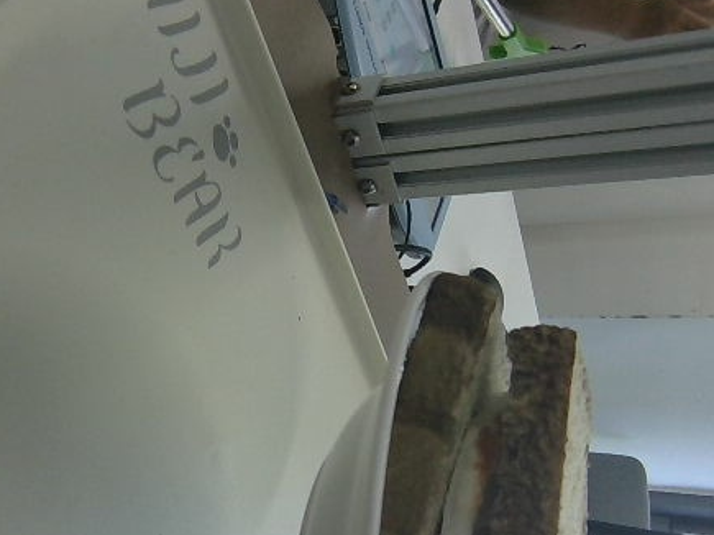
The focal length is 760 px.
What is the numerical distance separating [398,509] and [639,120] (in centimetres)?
26.3

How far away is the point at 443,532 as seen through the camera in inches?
6.67

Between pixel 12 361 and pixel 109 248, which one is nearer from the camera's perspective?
pixel 12 361

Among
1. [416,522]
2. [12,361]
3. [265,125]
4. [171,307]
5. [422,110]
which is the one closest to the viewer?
[416,522]

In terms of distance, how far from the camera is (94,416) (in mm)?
239

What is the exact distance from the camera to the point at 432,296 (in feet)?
0.673

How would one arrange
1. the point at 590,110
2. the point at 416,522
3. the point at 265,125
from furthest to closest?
the point at 590,110 → the point at 265,125 → the point at 416,522

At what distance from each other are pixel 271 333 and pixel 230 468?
6.6 centimetres

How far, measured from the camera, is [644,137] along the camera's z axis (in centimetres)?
37.6

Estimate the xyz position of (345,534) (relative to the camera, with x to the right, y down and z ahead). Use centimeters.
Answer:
(-0.3, 6.1, 17.0)

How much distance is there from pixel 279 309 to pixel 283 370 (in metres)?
0.029

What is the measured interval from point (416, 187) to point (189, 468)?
0.215 m

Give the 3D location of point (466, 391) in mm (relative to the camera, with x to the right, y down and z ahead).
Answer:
(27, 30, 187)

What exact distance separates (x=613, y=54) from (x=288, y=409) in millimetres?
222

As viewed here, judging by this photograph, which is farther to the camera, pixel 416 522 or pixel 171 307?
pixel 171 307

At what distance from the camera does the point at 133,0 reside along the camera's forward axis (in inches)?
10.60

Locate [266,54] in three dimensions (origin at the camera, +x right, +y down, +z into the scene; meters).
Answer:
(-0.039, -0.092, 0.334)

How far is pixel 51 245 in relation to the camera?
0.745 feet

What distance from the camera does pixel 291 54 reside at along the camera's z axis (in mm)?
376

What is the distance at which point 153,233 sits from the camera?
0.273 m

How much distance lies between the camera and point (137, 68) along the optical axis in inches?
10.60

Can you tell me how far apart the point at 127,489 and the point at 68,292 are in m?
0.071

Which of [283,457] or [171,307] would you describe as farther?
[283,457]
